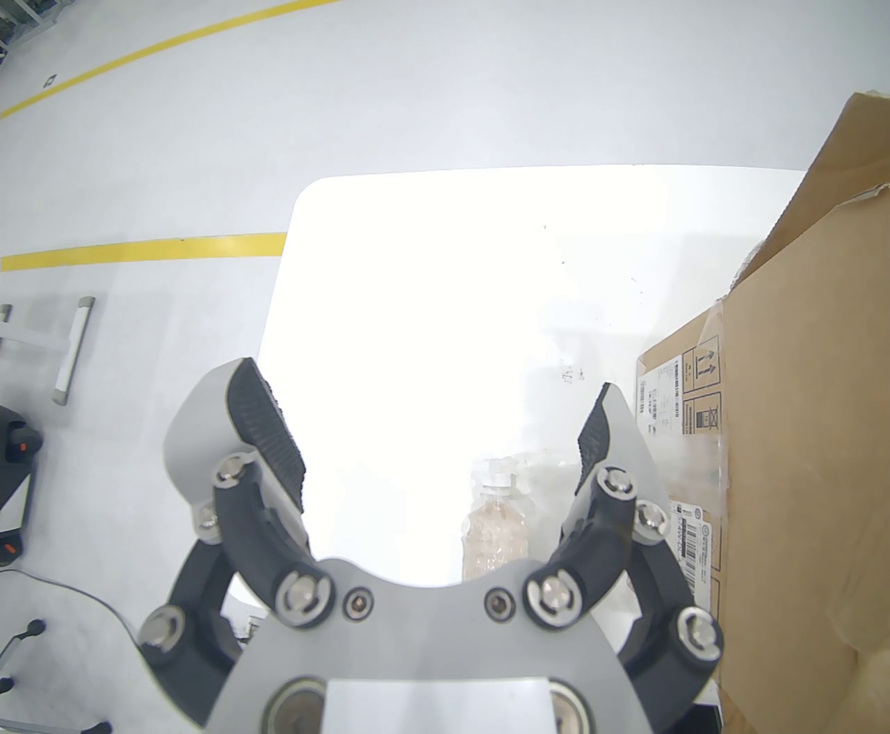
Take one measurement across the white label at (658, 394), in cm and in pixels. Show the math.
True size: about 5.6 cm
Edge pixels: (658, 367), (659, 434)
Apparent size = sqrt((659 - 658)^2 + (434 - 367)^2) = 67 px
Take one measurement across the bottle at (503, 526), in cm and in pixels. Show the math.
True size: about 6.2 cm
Edge pixels: (464, 526), (526, 526)
Apparent size = 526 - 464 = 62 px
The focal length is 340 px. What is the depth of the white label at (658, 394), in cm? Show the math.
Depth = focal length * true size / apparent size = 340 * 5.6 / 67 = 28.4 cm
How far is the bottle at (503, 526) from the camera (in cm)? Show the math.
Depth = focal length * true size / apparent size = 340 * 6.2 / 62 = 34.0 cm
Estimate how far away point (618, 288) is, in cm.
39.3
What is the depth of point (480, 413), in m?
0.38
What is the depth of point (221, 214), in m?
1.36
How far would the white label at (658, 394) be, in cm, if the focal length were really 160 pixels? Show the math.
Depth = focal length * true size / apparent size = 160 * 5.6 / 67 = 13.4 cm
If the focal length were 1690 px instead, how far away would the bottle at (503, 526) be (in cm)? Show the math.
Depth = focal length * true size / apparent size = 1690 * 6.2 / 62 = 169.0 cm
